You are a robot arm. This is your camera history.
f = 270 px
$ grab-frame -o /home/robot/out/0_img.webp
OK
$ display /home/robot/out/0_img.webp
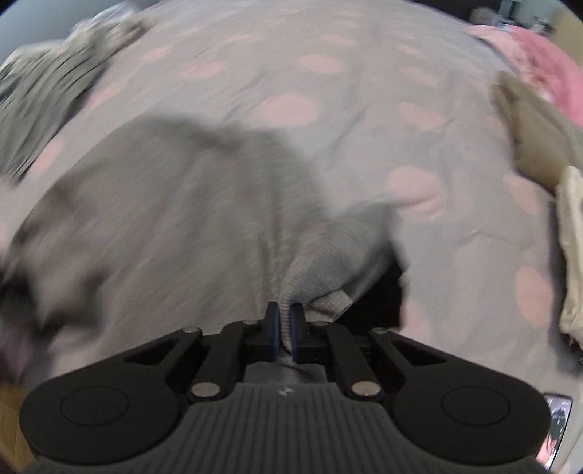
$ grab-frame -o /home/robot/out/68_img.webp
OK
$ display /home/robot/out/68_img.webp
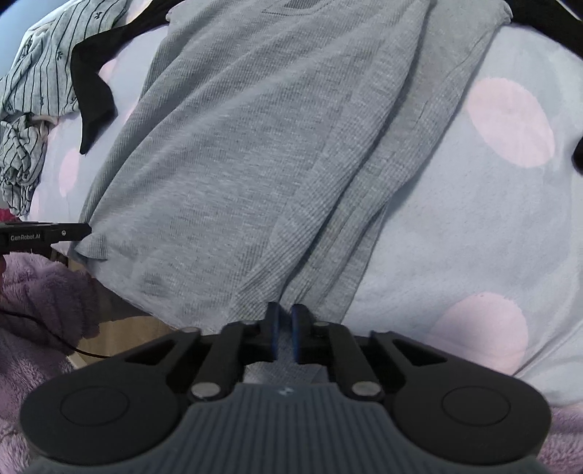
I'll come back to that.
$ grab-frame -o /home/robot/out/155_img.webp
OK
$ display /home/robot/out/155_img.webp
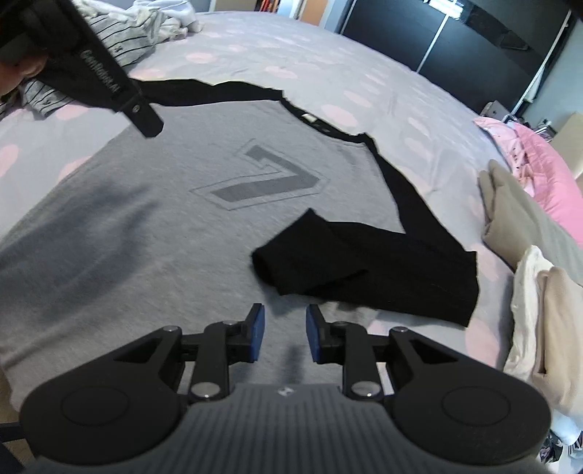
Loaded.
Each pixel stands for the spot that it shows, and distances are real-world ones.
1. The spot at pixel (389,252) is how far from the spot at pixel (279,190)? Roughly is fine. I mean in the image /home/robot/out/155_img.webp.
5 inches
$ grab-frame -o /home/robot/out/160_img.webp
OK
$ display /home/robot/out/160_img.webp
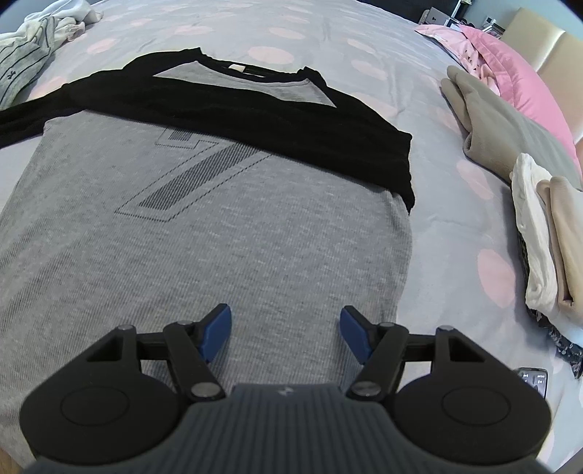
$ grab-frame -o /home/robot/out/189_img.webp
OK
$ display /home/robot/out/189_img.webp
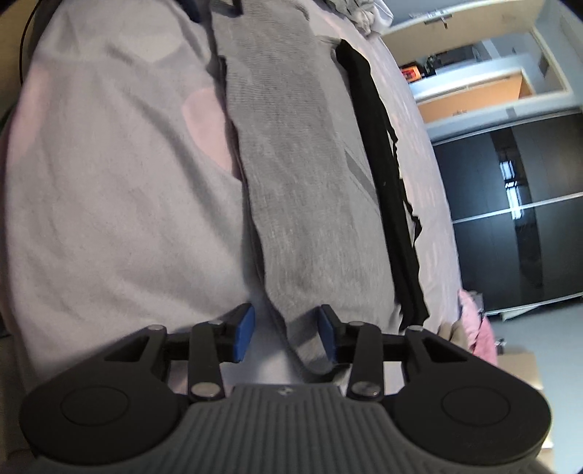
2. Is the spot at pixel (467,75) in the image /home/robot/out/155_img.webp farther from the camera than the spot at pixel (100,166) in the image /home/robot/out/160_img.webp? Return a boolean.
true
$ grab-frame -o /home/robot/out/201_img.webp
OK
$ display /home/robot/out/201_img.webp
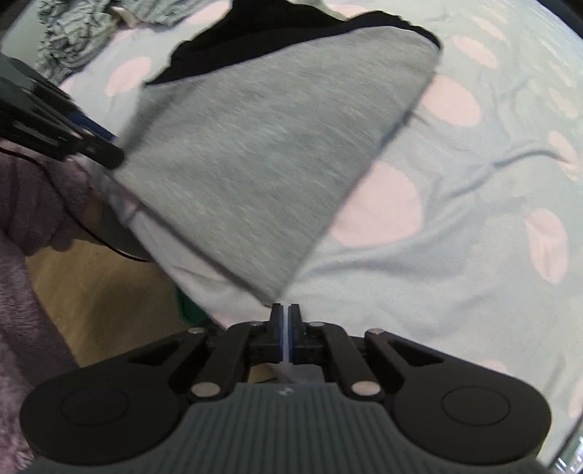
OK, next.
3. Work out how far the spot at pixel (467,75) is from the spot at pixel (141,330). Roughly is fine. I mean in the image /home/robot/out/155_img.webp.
100 inches
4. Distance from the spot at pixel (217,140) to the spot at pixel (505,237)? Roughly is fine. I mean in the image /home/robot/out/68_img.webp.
7 inches
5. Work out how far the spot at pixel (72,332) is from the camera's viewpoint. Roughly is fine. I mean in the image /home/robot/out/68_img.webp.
11 inches
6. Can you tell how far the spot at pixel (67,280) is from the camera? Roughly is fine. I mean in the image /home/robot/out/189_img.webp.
3 inches
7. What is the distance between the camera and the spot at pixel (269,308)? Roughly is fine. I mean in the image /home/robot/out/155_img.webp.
8 inches
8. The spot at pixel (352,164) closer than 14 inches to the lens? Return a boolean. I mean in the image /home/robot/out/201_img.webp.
true
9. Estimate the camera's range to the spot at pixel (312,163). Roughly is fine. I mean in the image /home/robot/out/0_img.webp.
10 inches
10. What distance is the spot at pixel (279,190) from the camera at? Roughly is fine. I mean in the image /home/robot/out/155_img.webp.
11 inches
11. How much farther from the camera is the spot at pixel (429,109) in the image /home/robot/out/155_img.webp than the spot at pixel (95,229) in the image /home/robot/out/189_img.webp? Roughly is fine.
25 inches
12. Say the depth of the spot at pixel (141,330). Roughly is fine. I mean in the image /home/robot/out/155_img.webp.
6 inches
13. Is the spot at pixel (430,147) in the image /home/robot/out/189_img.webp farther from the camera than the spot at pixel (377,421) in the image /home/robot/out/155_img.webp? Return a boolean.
true
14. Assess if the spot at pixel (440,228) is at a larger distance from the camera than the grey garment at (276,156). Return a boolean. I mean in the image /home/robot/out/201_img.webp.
false
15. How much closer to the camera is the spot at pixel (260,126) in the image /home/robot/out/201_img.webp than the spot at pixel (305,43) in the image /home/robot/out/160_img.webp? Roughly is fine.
9 inches
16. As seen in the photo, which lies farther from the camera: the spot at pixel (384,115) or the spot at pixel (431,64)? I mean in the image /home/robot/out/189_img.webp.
the spot at pixel (431,64)
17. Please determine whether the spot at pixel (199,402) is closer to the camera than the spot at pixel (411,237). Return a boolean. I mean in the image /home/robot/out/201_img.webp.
true
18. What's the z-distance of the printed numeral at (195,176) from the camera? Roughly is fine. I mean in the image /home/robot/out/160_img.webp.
8 inches
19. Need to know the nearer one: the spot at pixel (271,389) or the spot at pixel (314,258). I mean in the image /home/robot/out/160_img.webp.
the spot at pixel (271,389)
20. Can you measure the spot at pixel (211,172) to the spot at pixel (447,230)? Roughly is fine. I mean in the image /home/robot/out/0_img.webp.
9 inches
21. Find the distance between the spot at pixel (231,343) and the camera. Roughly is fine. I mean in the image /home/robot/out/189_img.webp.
3 inches
